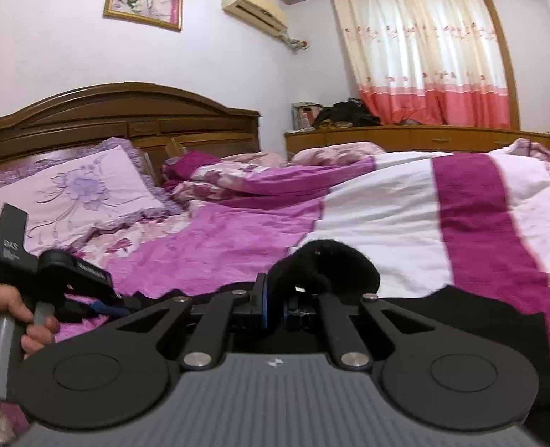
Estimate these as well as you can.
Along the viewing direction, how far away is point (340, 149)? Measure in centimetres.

Looks like 93.0 centimetres.

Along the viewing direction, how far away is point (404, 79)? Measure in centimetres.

Looks like 213.8 centimetres.

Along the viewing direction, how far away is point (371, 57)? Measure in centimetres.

Looks like 218.1 centimetres.

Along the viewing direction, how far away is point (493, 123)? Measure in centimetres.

Looks like 170.1 centimetres.

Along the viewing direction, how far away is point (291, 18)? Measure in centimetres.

Looks like 245.7 centimetres.

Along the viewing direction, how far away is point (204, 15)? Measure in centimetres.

Looks like 147.8 centimetres.

